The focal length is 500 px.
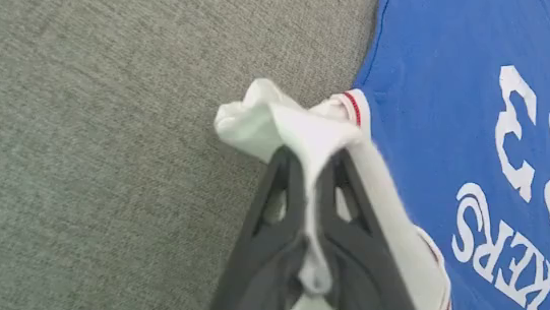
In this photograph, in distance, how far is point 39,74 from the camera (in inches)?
6.05

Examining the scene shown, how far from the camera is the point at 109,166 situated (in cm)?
16.4

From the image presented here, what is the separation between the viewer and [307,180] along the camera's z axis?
0.09 m

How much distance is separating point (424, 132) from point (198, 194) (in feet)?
0.42

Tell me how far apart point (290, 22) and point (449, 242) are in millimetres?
140

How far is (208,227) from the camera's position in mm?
181

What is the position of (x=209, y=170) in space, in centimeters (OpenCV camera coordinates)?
(-2.3, 0.5, 18.3)

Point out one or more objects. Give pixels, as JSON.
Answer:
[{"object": "white sleeve", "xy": [278, 123]}]

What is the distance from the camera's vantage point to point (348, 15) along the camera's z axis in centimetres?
23.3

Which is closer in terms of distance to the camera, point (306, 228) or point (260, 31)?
point (306, 228)

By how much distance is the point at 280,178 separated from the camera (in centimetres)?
9.6

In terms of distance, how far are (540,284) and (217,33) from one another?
0.26 meters

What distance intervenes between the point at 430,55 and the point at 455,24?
0.144 feet

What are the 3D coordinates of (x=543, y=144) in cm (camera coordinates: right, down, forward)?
(19.2, -0.7, 33.8)

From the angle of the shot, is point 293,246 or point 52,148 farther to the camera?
point 52,148

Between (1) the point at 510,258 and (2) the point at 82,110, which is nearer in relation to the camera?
(2) the point at 82,110

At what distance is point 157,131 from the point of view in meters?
0.17

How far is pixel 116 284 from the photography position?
0.16 m
